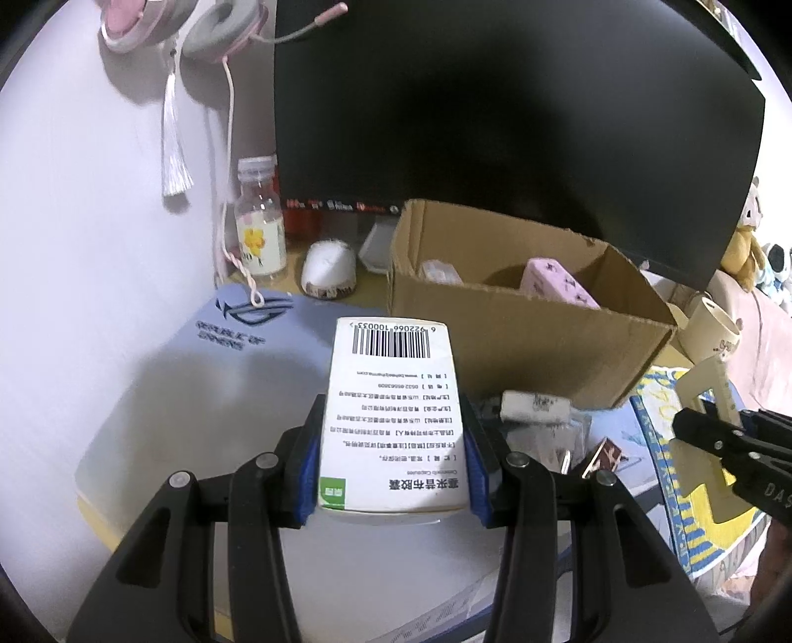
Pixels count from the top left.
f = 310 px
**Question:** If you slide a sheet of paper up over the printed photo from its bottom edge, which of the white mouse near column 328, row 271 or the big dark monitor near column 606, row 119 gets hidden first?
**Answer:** The white mouse.

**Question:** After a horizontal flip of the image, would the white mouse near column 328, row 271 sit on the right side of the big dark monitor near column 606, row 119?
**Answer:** Yes.

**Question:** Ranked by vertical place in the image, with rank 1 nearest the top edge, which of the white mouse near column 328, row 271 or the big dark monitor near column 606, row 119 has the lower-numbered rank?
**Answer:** The big dark monitor.

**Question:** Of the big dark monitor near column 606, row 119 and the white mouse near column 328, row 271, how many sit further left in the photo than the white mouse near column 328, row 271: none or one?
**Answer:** None.

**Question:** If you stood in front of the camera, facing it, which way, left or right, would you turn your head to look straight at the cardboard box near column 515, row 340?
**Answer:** Left.

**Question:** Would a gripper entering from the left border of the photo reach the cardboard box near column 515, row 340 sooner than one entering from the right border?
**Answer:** No.

